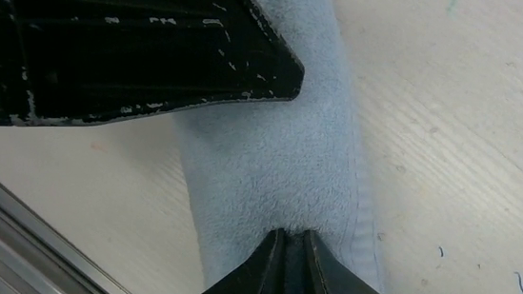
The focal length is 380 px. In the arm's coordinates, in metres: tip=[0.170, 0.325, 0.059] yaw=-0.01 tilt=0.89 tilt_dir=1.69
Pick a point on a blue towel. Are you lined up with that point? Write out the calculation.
Blue towel: pixel (268, 166)
Going straight down, the gripper lands at: (292, 239)
Error right in the picture ~ -0.009 m
Error up in the picture ~ 0.029 m
Picture right, in the arm's axes = (cos(yaw), sin(yaw)) = (cos(-0.01), sin(-0.01)) = (1.000, -0.010)
Picture up, in the arm's axes = (-sin(yaw), cos(yaw)) = (0.010, 1.000)
Move = error right * picture right + error up * picture up = -0.009 * (1.000, -0.010) + 0.029 * (0.010, 1.000) = (-0.009, 0.029) m
Goal = tip + move = (0.170, 0.325) + (-0.009, 0.029) = (0.161, 0.354) m
Length of the move = sqrt((-0.009)**2 + 0.029**2) = 0.030 m
Lined up (within 0.02 m)? 0.030 >= 0.02, so no
